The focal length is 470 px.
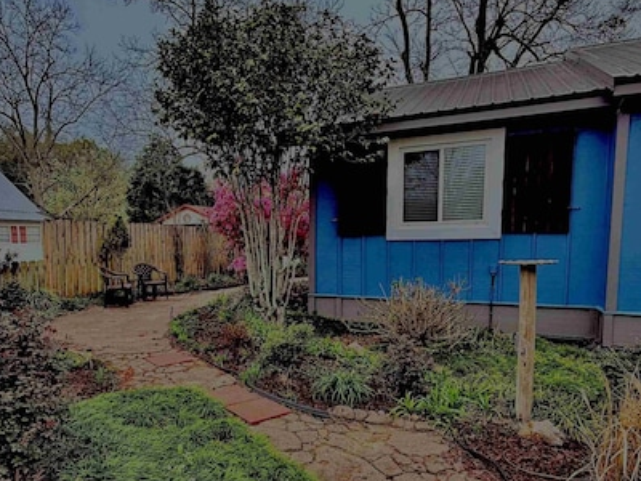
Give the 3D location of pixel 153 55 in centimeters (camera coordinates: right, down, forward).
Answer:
(-430, -463, 1205)

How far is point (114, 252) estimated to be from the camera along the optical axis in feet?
34.3

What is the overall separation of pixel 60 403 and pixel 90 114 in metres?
17.4

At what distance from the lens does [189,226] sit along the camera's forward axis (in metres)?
13.4

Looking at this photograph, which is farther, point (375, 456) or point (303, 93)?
point (303, 93)

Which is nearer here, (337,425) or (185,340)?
(337,425)

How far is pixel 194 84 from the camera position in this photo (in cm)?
589

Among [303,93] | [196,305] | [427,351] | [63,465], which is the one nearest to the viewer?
[63,465]

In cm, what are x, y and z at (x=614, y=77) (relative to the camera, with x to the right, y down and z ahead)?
(292, -160, 530)

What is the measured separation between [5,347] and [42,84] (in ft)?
58.7

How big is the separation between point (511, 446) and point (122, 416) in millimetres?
2717

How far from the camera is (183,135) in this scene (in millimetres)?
6174

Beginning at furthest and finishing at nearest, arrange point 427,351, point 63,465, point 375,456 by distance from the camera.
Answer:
1. point 427,351
2. point 375,456
3. point 63,465

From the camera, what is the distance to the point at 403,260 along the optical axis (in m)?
6.50

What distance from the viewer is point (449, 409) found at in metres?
3.61

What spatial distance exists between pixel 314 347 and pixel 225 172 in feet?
8.82

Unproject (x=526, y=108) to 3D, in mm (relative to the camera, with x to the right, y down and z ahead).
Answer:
(2269, -1444, 5755)

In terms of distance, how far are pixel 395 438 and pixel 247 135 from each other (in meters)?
3.92

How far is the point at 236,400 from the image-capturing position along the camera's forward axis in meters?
3.92

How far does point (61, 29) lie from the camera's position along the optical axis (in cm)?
1606

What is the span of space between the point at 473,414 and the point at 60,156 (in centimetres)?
2221

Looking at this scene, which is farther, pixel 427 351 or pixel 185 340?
pixel 185 340

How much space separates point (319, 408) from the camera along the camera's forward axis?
3.74 meters
